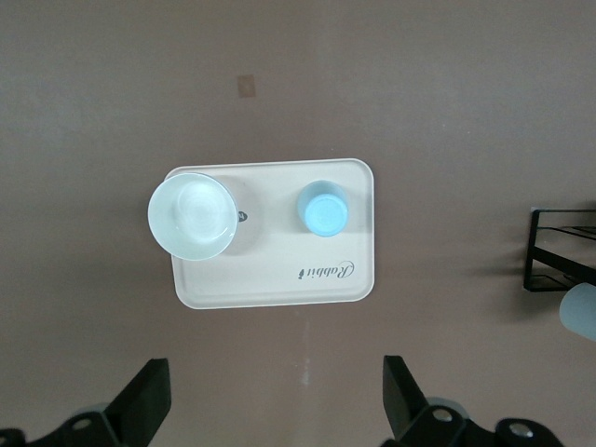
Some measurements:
1. Depth of the point at [286, 76] from the viewer? Round it. Don't use digits.
fifty centimetres
2. i need the depth for the point at [490, 277]
Round it. Don't use digits.
fifty-seven centimetres
3. Between the point at [474, 20] and the point at [454, 75], how far is it? Round it. Don't use digits.
seven centimetres
4. whats closer to the camera the point at [474, 20] or the point at [147, 317]
the point at [474, 20]
5. Give me the range from the camera to the point at [262, 317]. Round it. Don't use digits.
fifty-eight centimetres
6. Is the point at [454, 75] in excess of 80 centimetres from the lens? Reply YES or NO.
NO
7. Distance of the point at [480, 269] from camera < 36 centimetres? Reply YES or NO.
NO
